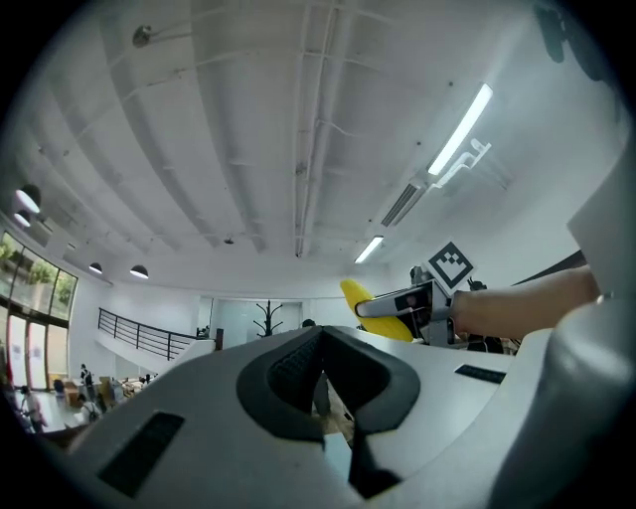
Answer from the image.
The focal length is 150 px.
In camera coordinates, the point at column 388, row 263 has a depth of 15.6 feet.
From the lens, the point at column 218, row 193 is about 7.8 feet away.
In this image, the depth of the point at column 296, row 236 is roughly 10.8 feet.
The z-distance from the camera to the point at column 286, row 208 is 9.4 feet.
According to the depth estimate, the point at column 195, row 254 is 12.8 feet from the camera.
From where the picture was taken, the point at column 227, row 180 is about 6.6 feet away.
